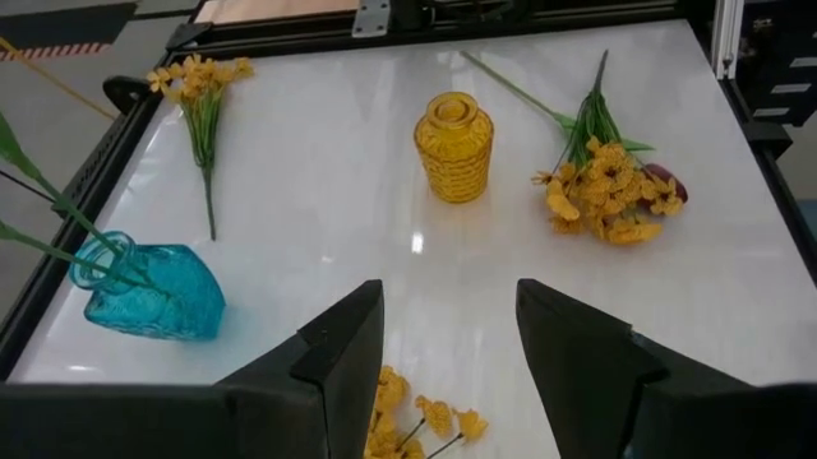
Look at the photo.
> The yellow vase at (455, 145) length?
Around 109 millimetres
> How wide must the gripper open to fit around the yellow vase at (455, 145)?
Around 66 millimetres
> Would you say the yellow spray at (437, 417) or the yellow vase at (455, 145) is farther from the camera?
The yellow vase
